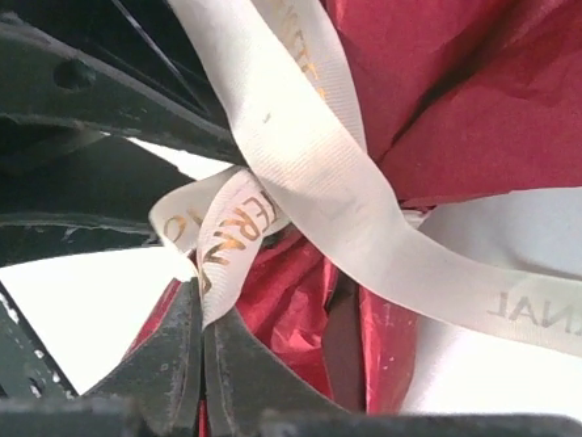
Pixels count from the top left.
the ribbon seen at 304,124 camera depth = 141mm
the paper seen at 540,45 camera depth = 156mm
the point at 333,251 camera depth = 157mm
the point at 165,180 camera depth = 174mm
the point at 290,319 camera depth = 194mm
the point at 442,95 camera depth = 163mm
